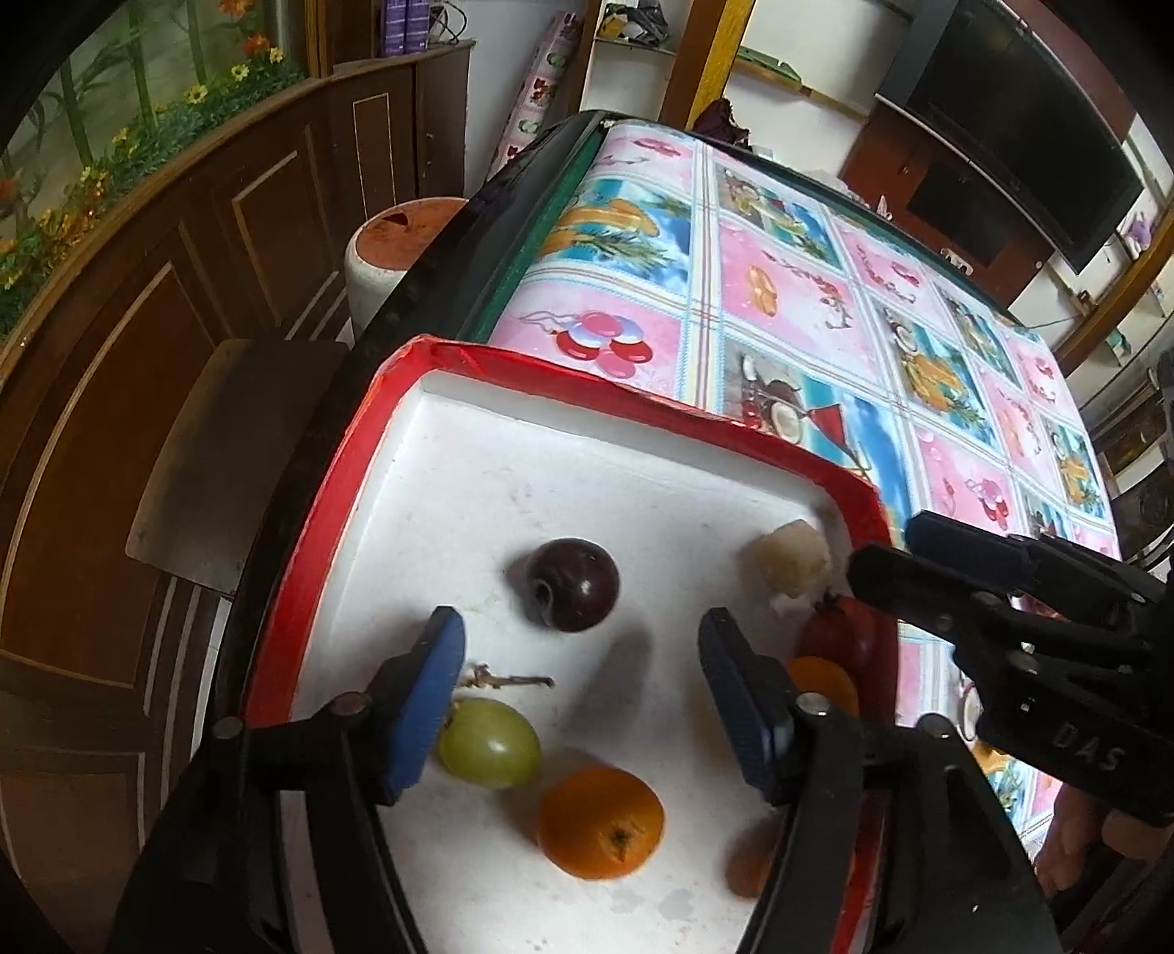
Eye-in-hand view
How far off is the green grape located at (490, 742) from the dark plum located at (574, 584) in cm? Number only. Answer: 4.8
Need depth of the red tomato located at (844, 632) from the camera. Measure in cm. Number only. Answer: 13.2
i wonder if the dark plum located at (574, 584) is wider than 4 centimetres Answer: no
